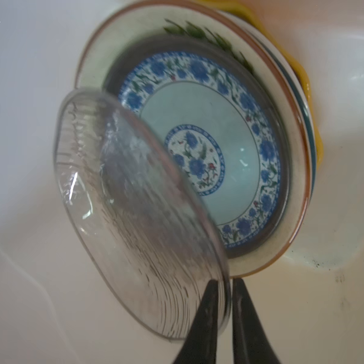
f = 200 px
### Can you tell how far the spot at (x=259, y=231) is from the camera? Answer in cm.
Approximately 14 cm

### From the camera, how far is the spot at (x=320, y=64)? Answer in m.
Approximately 0.12 m

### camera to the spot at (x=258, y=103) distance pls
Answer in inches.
Approximately 4 in

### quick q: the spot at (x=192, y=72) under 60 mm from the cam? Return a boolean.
False

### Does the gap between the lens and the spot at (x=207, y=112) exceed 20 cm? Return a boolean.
False

